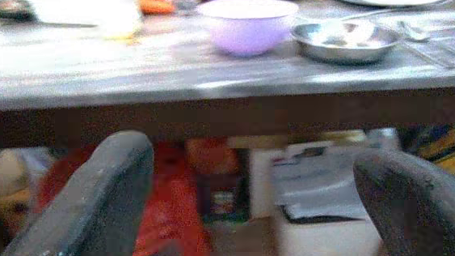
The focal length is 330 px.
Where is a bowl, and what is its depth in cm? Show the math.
Location: (246, 23)
Edge pixels: (206, 27), (292, 27)
Apparent span = 292 - 206 = 86 px
Real span ≈ 12.1 cm
Depth = focal length · real span / apparent span = 330 · 12.1 / 86 = 46.4 cm
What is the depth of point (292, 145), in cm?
94.6
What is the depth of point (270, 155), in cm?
99.7
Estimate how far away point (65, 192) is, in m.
0.066
